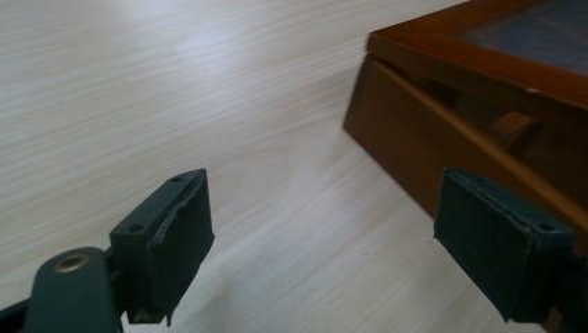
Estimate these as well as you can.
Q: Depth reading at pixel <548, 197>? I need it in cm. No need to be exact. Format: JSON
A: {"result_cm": 10}
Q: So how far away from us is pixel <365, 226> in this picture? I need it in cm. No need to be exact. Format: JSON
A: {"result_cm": 15}
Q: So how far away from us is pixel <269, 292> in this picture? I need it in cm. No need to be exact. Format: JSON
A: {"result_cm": 12}
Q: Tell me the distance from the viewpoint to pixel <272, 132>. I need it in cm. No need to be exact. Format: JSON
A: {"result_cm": 18}
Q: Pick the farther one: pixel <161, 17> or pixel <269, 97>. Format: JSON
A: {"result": "pixel <161, 17>"}
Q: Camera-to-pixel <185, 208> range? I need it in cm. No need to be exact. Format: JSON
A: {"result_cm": 8}
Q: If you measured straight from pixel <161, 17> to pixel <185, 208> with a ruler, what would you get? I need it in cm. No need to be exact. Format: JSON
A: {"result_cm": 22}
